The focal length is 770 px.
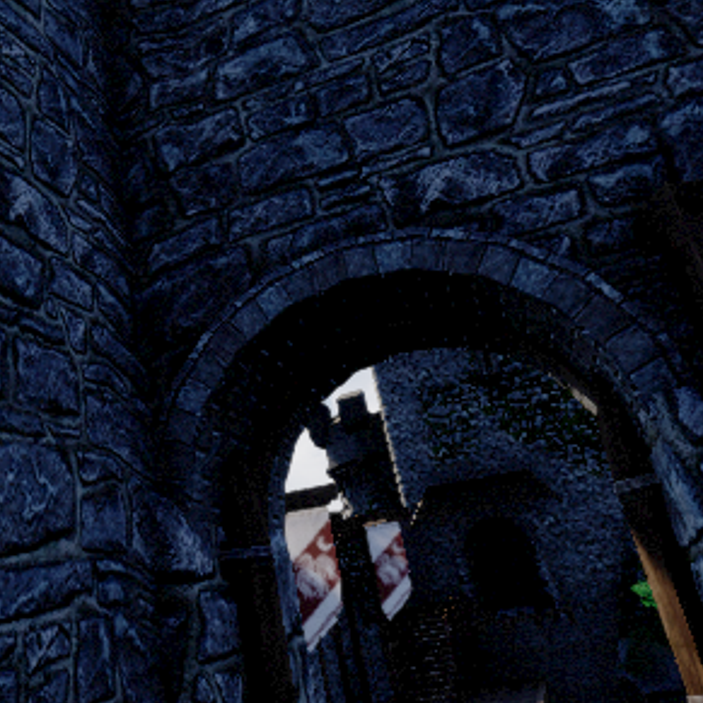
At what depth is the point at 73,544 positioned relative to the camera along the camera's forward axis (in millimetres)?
4065

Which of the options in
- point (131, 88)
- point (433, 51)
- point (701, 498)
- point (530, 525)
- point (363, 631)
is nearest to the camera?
point (701, 498)

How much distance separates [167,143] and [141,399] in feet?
6.80

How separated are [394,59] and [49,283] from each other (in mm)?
2964

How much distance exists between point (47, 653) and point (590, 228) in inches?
151

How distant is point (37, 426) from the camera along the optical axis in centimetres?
395

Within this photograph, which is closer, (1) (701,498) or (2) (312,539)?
(1) (701,498)

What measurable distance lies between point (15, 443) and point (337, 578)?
14.5m

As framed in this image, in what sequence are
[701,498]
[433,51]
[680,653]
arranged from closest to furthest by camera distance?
[701,498] → [680,653] → [433,51]

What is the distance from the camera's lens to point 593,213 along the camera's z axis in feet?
16.4

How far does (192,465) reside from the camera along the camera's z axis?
520cm

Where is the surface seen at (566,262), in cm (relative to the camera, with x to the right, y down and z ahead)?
(124, -57, 491)

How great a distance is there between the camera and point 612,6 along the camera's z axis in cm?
526

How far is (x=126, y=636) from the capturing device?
14.5 ft

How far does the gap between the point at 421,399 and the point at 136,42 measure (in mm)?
32609

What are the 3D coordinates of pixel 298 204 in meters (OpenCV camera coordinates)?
(-0.40, -1.07, 5.47)

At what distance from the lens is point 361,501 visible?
142 ft

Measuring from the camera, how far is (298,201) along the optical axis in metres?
5.48

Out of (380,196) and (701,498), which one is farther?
(380,196)

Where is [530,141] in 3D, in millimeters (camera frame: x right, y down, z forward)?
(1126, -1394, 5173)

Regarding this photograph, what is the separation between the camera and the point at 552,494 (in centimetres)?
3512

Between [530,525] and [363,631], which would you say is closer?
[363,631]

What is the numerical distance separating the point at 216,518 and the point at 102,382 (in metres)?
1.36
